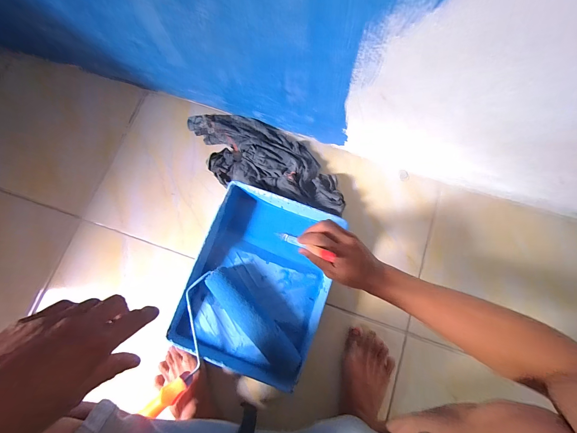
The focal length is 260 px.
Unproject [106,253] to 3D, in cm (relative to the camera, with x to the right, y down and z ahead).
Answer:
(-40.4, 8.3, 57.8)

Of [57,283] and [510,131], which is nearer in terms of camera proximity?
[57,283]

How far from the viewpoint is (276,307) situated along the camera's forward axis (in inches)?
21.20

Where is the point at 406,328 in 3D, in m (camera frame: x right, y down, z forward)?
(0.251, 0.239, 0.557)

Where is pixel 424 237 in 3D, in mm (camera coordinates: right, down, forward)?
(311, 48, 595)

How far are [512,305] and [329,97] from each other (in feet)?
1.909

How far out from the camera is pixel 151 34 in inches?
19.31

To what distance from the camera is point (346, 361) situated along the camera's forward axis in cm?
52.9

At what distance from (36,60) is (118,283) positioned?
648 millimetres

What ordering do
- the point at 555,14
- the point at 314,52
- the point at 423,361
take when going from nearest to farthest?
the point at 314,52 < the point at 423,361 < the point at 555,14

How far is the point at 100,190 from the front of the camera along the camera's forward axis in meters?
0.610

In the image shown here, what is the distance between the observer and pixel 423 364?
1.763ft

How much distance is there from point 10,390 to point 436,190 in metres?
0.715

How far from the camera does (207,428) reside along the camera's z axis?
37.6 cm

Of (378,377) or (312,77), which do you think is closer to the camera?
(312,77)

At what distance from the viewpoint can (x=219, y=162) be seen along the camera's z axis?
607 millimetres

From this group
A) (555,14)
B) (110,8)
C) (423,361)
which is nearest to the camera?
(110,8)

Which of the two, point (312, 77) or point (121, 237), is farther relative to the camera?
point (121, 237)

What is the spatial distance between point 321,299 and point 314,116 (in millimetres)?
383

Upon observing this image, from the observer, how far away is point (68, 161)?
78.0 centimetres

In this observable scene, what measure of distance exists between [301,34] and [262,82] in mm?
146

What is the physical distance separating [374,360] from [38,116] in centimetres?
105.1

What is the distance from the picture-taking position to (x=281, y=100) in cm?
54.4
